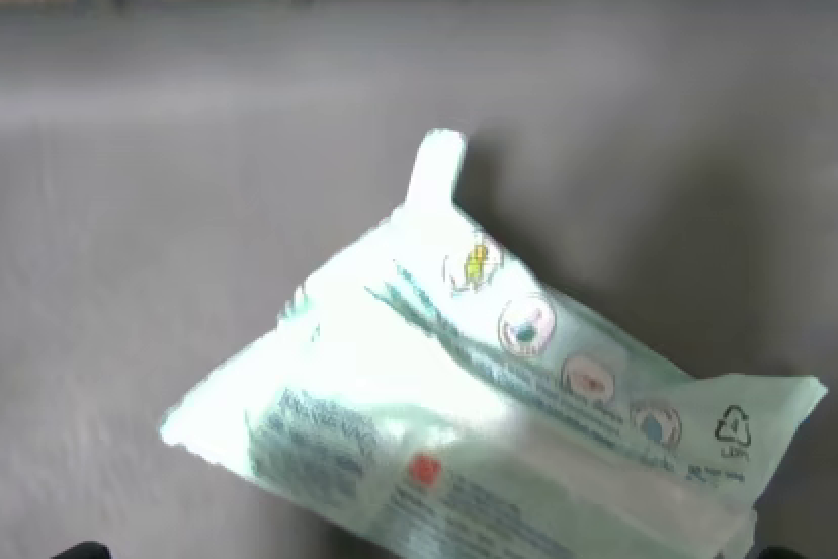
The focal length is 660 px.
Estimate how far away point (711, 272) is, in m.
0.17
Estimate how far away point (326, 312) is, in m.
0.13
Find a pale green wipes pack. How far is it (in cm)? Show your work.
Pixel: (446, 410)
Edges: (306, 284), (749, 537)
Size in pixels = √((749 - 306)² + (537 - 284)²) = 510 px
Physical size ≈ 10.3 cm
Depth = focal length × physical size / size in pixels = 660 × 10.3 / 510 = 13.3 cm
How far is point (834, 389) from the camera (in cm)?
17.4
